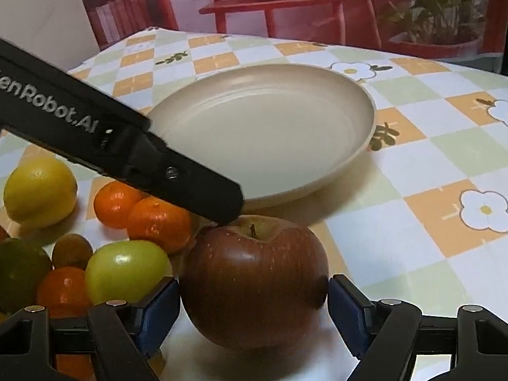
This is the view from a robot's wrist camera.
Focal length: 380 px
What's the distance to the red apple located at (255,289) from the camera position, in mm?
124 millimeters
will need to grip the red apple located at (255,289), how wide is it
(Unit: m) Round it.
0.06 meters
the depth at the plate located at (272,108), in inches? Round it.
13 inches
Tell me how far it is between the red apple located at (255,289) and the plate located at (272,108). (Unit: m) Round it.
0.23 meters
